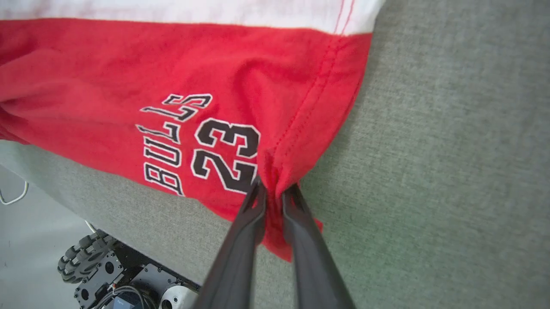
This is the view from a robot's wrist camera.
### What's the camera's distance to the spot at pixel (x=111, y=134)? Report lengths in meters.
It's roughly 0.156 m from the lens.

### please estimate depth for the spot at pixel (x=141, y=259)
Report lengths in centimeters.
Maybe 41.1 cm.

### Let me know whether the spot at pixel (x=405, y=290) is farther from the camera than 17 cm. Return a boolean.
false

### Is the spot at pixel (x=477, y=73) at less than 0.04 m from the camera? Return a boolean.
false

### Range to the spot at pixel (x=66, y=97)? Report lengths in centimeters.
It's roughly 16.2 cm from the lens.

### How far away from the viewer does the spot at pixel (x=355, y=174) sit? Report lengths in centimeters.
Roughly 11.4 cm.

